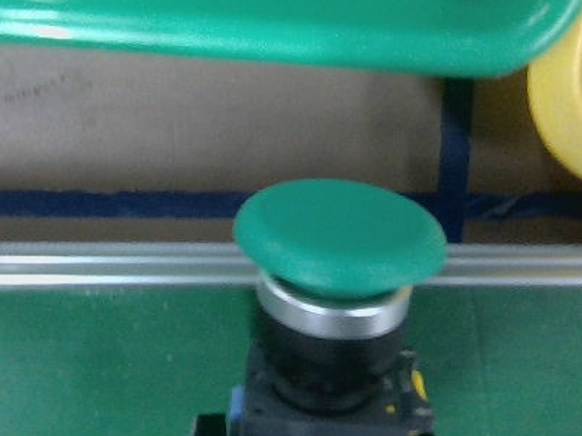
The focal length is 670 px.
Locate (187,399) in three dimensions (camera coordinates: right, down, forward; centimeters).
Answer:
(-2.7, 4.7, 17.4)

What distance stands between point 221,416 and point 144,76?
0.377ft

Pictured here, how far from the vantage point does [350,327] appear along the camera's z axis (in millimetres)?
128

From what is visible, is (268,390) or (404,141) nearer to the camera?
(268,390)

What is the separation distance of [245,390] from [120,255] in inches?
2.21

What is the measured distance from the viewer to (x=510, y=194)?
0.230 metres

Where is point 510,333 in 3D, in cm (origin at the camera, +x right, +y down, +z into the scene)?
(5.5, 2.9, 17.1)

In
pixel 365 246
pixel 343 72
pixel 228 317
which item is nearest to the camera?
pixel 365 246

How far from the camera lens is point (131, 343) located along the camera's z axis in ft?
0.554

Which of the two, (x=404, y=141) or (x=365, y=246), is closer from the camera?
(x=365, y=246)

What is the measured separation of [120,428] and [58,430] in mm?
17

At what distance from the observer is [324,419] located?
13.4 centimetres

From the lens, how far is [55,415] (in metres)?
0.175

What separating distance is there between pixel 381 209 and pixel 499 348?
0.056 m

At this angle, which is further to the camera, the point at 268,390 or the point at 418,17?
the point at 418,17

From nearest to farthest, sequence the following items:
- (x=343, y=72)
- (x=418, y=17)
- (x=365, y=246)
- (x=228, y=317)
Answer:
(x=365, y=246) < (x=228, y=317) < (x=418, y=17) < (x=343, y=72)

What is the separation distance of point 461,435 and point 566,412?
28mm

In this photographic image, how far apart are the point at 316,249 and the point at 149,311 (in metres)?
0.059

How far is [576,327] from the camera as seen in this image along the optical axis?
0.560ft

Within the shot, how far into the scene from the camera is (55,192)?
0.226 meters

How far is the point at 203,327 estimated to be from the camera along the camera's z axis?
168 millimetres

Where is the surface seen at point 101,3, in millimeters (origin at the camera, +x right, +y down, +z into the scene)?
(-54, -61, 187)

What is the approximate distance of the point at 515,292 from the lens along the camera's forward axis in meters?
0.167
